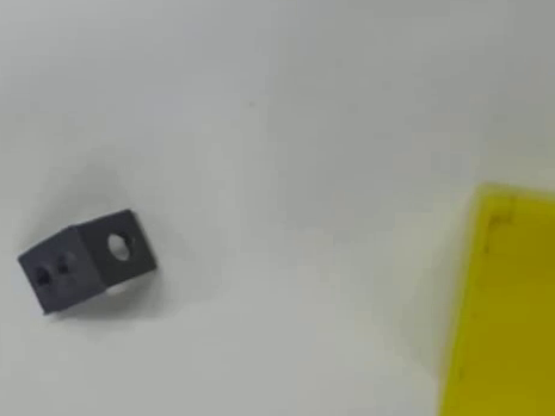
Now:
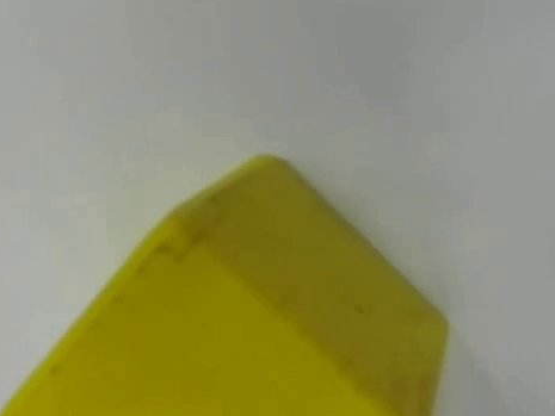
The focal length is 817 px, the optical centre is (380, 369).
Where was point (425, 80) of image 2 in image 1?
out of view
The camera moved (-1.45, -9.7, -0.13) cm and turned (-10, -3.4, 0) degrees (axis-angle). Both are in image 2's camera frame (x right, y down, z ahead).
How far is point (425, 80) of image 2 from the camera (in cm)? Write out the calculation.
Match in image 1: out of view, so can't triangulate
Depth ≈ 14.5 cm
